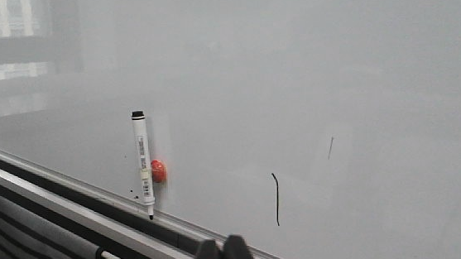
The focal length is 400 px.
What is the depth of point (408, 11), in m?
0.297
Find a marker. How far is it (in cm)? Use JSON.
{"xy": [138, 117], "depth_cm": 45.9}
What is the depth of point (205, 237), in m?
0.475
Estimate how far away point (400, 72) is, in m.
0.311
